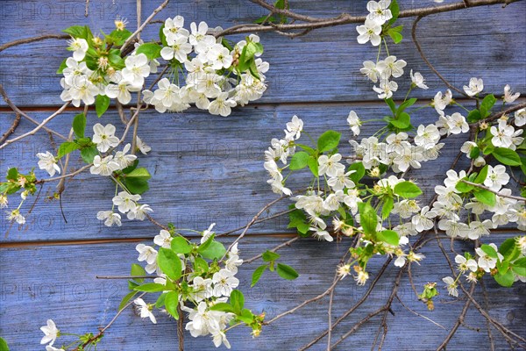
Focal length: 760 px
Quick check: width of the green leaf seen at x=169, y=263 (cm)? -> About 2.0 cm
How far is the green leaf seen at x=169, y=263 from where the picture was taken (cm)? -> About 76.6 cm
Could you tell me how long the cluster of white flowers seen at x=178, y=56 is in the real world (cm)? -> About 21.2 cm
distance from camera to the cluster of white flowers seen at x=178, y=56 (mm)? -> About 789 mm
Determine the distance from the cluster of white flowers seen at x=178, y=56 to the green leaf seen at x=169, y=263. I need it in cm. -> About 21.4 cm
